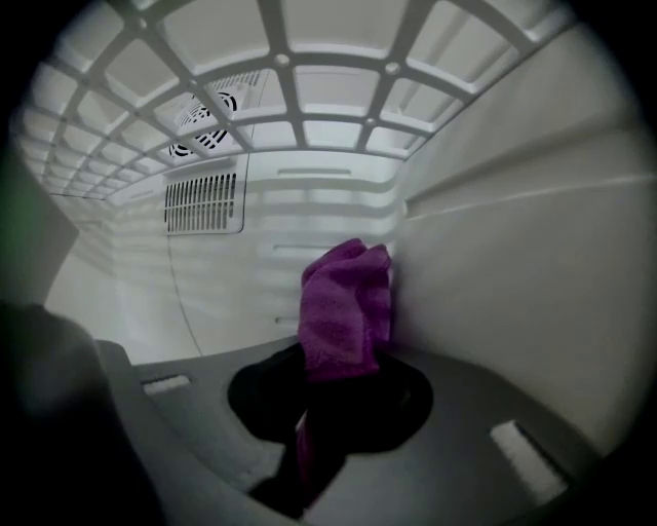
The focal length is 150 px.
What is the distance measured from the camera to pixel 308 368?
0.241 ft

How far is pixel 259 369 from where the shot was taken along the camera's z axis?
5.8cm
